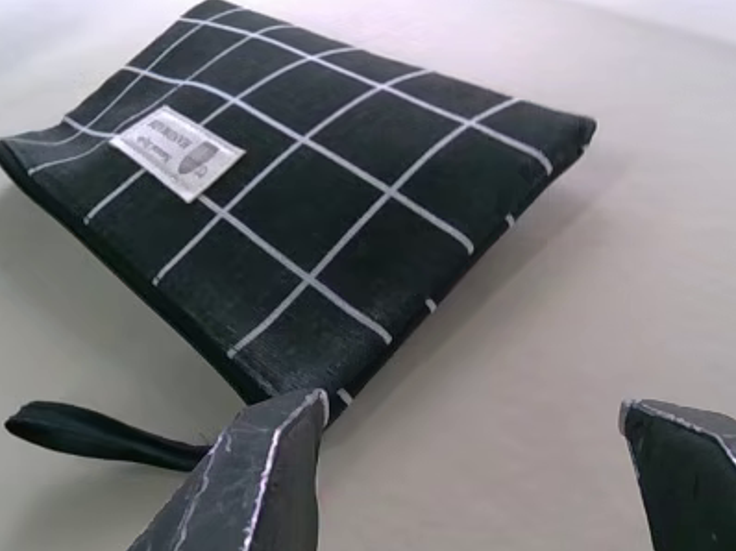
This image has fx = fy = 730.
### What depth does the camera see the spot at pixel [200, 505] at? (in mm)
Roughly 65 mm.

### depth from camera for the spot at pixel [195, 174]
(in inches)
Maybe 9.7 in.

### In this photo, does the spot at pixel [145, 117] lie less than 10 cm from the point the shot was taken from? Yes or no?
no

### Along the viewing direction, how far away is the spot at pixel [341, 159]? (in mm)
227 mm.

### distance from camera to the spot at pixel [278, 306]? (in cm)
The depth is 20.1 cm.

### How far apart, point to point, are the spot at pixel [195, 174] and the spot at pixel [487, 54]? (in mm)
Close to 113 mm.

